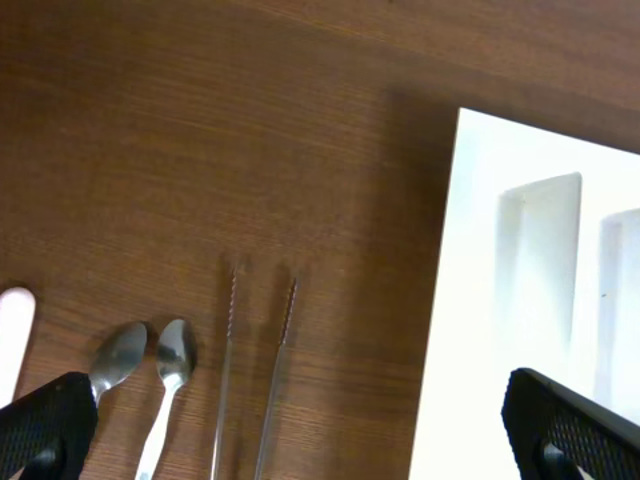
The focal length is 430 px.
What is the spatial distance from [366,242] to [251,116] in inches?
4.92

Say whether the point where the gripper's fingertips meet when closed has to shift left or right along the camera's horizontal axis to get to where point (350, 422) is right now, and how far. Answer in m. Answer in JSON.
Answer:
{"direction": "right", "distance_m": 0.024}

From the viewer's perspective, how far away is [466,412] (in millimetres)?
299

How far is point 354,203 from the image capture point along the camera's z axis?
1.041 feet

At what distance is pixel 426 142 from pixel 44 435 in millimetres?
313

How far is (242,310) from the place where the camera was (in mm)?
289

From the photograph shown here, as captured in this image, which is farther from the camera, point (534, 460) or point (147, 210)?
point (147, 210)

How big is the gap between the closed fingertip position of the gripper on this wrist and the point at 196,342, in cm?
20.3

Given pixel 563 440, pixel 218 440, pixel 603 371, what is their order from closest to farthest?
pixel 563 440 → pixel 218 440 → pixel 603 371

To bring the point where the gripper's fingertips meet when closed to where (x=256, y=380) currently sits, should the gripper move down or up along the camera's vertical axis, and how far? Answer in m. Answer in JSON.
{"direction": "down", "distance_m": 0.058}

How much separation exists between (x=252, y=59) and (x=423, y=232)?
184mm

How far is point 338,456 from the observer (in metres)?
0.280

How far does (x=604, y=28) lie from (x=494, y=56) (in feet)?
0.374

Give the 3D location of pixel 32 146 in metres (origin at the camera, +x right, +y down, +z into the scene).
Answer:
(-0.198, -0.065, 0.289)

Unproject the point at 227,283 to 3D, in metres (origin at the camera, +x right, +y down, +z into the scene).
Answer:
(-0.063, 0.029, 0.291)

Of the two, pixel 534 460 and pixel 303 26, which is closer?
pixel 534 460

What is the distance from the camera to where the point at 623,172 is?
0.299 meters

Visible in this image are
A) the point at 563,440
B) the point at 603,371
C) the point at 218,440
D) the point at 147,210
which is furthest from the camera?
the point at 603,371

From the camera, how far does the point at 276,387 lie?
28.3 cm

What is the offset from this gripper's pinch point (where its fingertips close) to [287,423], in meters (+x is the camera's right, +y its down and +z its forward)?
(-0.017, 0.085, 0.184)

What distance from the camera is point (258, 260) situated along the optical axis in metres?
0.298

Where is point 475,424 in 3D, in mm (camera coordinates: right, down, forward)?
(106, 126, 298)

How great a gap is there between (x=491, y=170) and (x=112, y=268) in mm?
264

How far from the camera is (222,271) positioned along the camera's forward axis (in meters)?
0.293

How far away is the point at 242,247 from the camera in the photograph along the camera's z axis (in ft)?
0.977

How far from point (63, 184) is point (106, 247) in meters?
0.053

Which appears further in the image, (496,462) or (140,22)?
(140,22)
